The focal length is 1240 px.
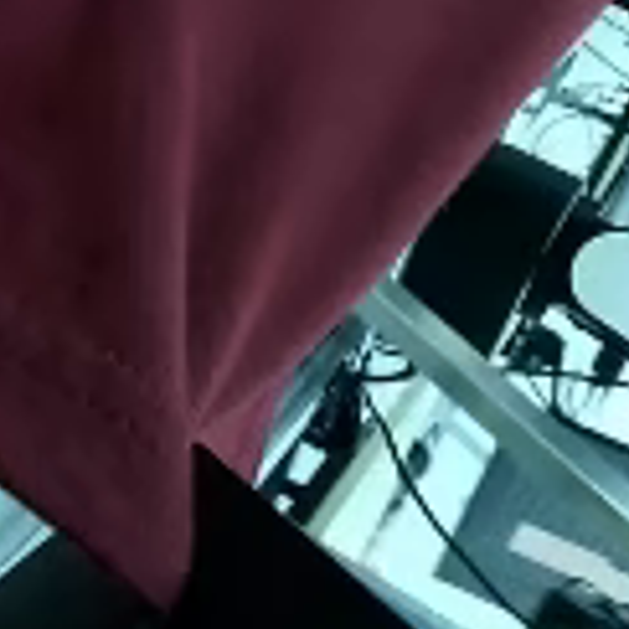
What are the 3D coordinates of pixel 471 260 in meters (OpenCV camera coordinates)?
(0.093, -0.032, 0.754)

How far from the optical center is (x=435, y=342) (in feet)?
1.936

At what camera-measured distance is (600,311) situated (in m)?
0.736

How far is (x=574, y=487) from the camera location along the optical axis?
0.561m

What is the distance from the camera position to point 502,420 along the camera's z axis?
0.571 metres

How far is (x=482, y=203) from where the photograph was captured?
74.6 centimetres

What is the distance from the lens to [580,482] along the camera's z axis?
1.839ft

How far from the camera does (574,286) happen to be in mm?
732

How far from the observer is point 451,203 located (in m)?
0.748

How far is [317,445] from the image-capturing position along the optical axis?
79.6 cm
